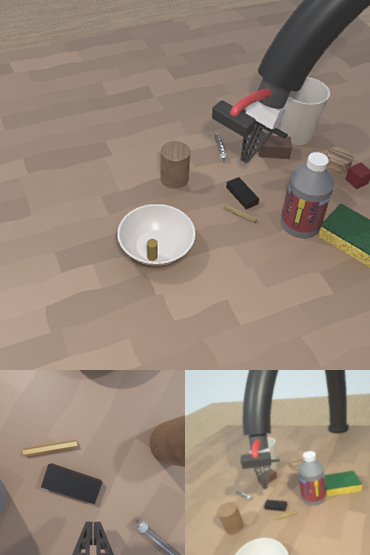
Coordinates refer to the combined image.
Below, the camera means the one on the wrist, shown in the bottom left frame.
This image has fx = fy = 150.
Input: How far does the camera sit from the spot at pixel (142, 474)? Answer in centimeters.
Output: 17.7 centimeters
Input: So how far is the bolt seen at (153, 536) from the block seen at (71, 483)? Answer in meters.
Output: 0.113 meters
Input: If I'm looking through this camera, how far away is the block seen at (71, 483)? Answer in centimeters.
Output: 15.9 centimeters
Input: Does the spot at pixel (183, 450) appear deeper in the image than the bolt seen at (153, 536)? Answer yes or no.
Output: No
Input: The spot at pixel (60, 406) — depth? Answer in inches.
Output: 6.5 inches
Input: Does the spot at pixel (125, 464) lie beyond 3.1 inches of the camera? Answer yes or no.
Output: Yes
